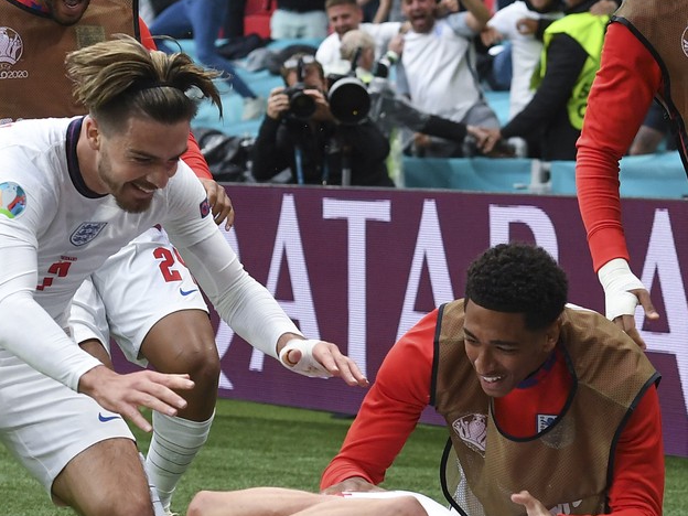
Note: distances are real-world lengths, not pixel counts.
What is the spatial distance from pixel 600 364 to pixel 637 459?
251 millimetres

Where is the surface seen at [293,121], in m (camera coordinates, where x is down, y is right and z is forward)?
(-0.81, -0.29, 11.41)

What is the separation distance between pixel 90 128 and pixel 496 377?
1201 millimetres

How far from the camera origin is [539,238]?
982cm

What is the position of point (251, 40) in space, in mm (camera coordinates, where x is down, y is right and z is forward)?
(-1741, -732, 15448)

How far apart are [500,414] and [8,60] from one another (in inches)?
91.0

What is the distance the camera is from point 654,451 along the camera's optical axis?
4669mm

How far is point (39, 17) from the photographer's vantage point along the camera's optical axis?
20.5 ft

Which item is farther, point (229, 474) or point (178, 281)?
point (229, 474)

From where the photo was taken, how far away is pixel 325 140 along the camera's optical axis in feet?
37.7

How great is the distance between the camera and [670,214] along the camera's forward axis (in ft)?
30.6

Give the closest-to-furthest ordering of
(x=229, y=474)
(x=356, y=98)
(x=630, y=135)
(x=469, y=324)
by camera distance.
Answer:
(x=469, y=324) → (x=630, y=135) → (x=229, y=474) → (x=356, y=98)

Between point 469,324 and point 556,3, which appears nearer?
point 469,324

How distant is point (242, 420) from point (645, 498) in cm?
629

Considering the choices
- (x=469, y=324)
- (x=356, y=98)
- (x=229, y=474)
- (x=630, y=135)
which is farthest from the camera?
(x=356, y=98)

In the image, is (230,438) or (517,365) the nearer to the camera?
(517,365)

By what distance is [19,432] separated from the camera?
16.6ft

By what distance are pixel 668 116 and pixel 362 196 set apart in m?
5.09

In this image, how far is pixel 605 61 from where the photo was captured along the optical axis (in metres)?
5.58

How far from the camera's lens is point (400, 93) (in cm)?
1263

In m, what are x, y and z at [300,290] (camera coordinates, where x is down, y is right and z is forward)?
(0.18, -0.24, 10.96)

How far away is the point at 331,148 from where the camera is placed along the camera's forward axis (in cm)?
1146

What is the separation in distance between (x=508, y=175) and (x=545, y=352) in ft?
22.7
